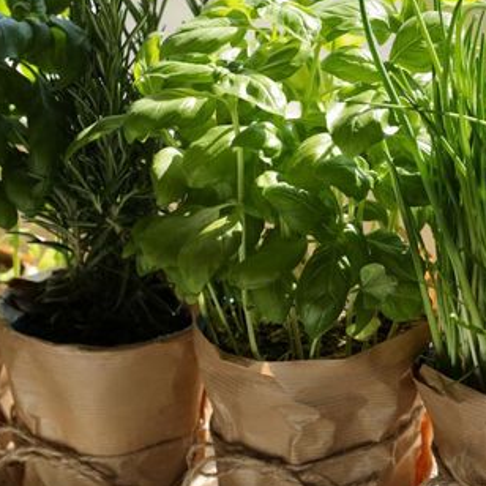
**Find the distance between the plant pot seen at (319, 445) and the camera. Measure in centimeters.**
Approximately 116.7 cm

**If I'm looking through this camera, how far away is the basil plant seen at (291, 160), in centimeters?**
Approximately 111.1 cm

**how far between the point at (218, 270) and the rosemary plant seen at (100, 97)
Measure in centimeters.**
Approximately 15.1 cm

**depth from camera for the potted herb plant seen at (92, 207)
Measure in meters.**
Approximately 1.228 m

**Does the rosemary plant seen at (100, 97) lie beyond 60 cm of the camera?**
Yep

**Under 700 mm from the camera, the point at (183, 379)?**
Nope

